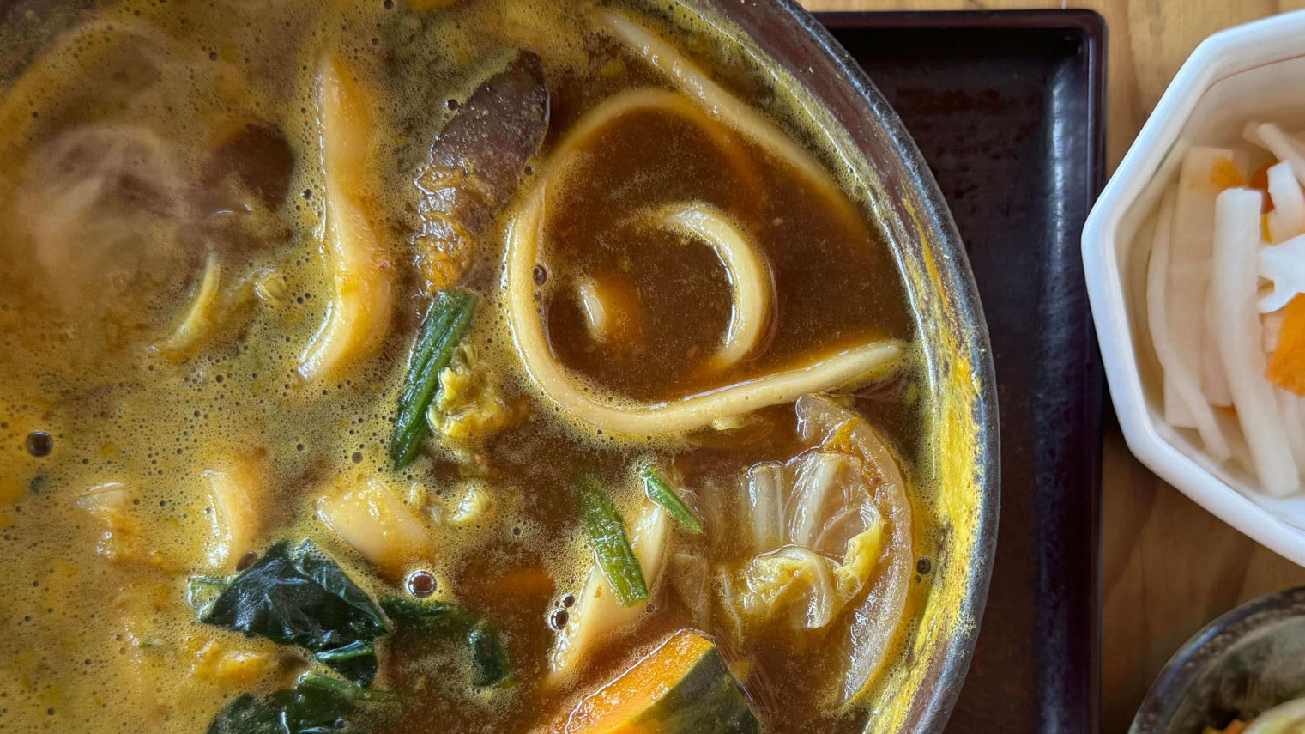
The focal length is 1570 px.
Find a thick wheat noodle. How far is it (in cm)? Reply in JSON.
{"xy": [665, 409], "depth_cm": 28.8}
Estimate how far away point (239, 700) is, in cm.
28.5
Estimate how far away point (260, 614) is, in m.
0.282
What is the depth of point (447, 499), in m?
0.287
